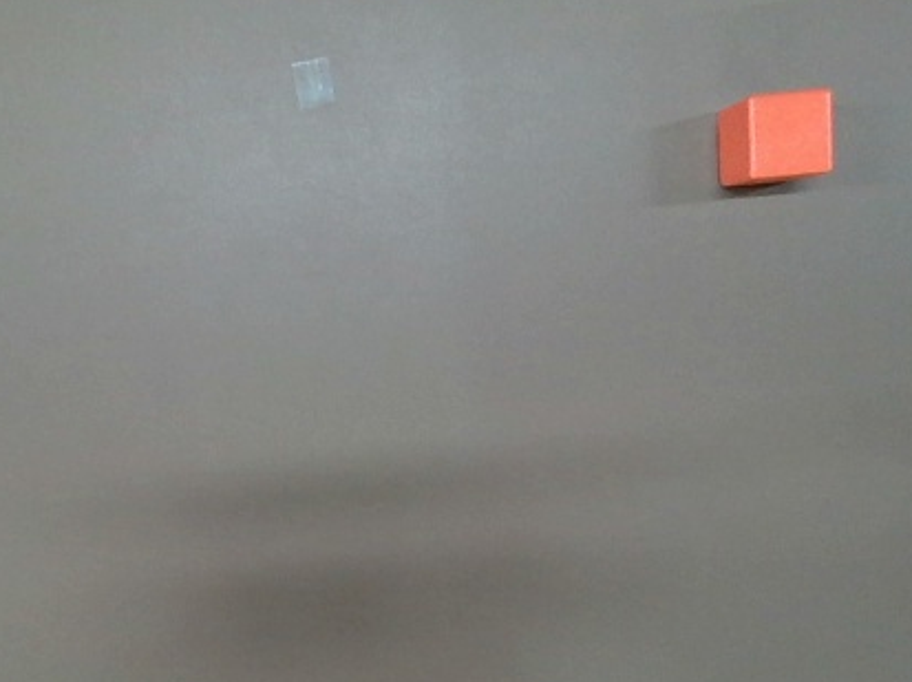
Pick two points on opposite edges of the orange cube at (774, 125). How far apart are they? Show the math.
True size ≈ 5.3 cm
Opposite edges: (772, 93), (780, 181)
Apparent size = √((780 − 772)² + (181 − 93)²) = 88 px
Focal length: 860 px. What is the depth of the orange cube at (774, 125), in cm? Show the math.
Depth = focal length × true size ÷ apparent size = 860 × 5.3 ÷ 88 = 51.8 cm
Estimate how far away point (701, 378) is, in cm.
58.2
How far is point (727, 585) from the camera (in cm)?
60.3
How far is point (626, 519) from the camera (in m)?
0.599
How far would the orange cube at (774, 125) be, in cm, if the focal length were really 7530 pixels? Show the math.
Depth = focal length × true size ÷ apparent size = 7530 × 5.3 ÷ 88 = 453.5 cm
